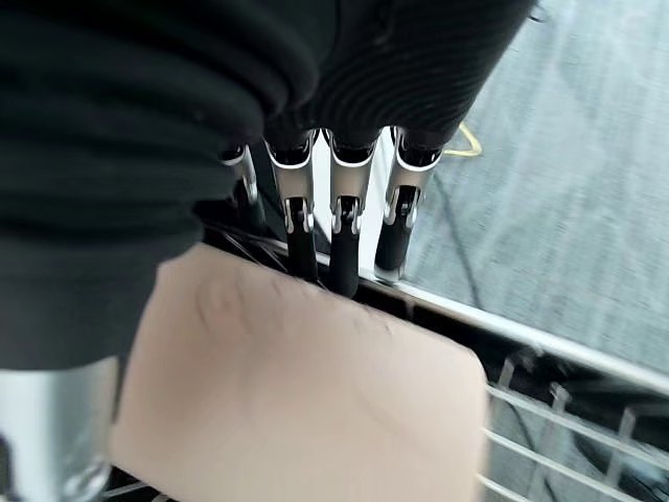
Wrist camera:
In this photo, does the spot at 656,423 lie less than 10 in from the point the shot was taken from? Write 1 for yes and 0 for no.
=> 1
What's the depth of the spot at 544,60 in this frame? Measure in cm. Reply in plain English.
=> Along the camera's viewing axis, the spot at 544,60 is 74.9 cm out.
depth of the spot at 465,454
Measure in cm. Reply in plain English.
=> The spot at 465,454 sits 8.3 cm from the camera.
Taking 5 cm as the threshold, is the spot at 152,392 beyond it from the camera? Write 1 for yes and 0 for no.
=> 1
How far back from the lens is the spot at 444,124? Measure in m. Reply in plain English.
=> Along the camera's viewing axis, the spot at 444,124 is 0.082 m out.
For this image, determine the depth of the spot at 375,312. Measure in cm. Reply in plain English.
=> Measured from the camera, the spot at 375,312 is 9.1 cm away.
